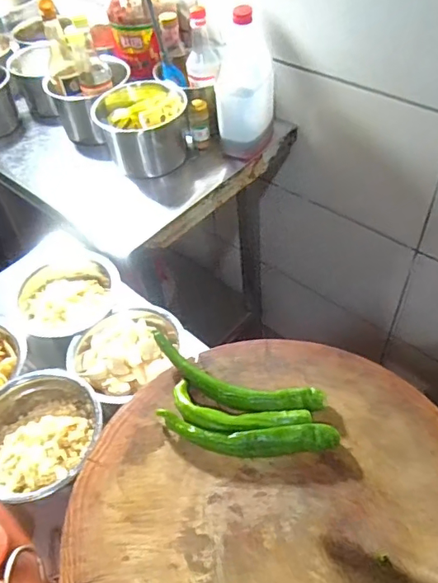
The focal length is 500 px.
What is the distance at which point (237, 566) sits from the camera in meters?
0.45

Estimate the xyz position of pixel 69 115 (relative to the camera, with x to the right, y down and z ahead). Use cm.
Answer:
(-31.1, -36.6, 103.6)

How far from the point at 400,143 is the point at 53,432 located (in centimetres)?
75.8

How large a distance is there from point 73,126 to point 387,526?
0.94 metres

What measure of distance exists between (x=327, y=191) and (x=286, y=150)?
5.10 inches

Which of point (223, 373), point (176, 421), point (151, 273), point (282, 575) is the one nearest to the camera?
point (282, 575)

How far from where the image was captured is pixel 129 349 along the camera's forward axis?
2.070 feet

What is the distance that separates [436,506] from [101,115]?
0.83 m

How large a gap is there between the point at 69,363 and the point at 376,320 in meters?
0.87

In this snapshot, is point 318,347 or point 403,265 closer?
point 318,347

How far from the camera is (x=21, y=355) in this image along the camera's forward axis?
0.66m

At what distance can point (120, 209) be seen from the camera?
3.368 ft

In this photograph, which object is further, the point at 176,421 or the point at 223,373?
the point at 223,373

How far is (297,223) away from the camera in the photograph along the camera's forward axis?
4.042 ft

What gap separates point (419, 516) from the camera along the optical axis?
18.30 inches

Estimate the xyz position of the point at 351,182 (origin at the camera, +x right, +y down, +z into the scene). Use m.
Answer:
(0.282, -0.231, 1.053)

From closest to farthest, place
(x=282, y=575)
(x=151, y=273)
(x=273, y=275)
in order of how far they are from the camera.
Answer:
(x=282, y=575)
(x=151, y=273)
(x=273, y=275)

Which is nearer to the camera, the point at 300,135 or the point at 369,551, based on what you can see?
the point at 369,551

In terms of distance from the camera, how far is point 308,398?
0.53m

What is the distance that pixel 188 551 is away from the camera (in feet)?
1.50

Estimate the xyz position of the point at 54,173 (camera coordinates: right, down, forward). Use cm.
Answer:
(-33.6, -24.1, 101.8)

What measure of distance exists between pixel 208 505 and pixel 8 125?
990 millimetres

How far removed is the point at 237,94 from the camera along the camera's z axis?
89.9 centimetres
